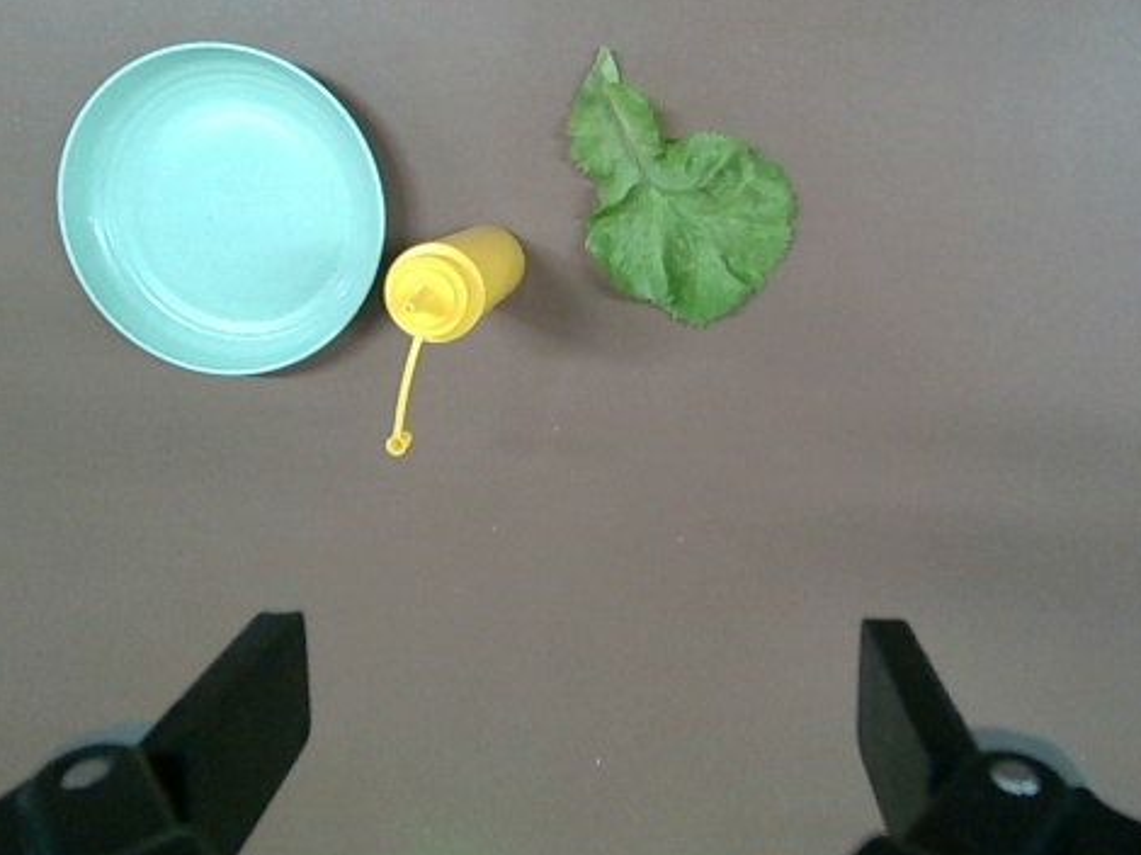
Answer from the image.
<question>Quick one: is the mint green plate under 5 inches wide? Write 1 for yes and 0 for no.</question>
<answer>0</answer>
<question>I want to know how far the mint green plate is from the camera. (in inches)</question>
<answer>22.6</answer>
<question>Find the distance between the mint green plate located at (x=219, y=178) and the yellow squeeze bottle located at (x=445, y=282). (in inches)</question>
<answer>9.2</answer>
